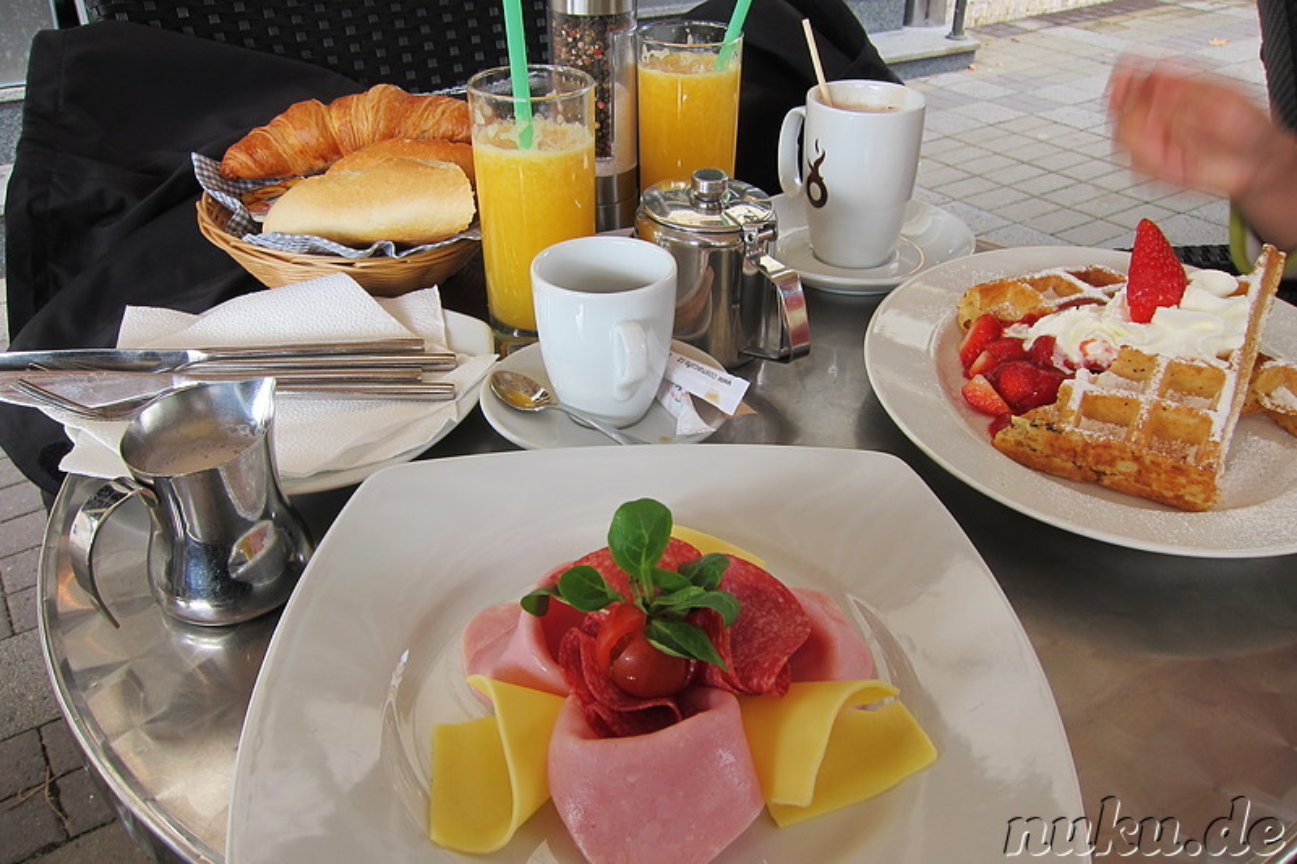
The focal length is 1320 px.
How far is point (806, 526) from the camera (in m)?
0.542
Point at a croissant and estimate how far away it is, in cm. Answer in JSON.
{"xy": [341, 130], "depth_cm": 83.9}
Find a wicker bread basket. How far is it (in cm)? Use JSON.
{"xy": [328, 265], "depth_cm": 69.8}
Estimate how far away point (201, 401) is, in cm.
53.6
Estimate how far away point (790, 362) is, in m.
0.691
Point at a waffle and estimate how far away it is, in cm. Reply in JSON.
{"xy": [1150, 415], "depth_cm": 62.1}
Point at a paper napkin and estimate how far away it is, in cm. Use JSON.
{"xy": [299, 415], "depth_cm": 61.9}
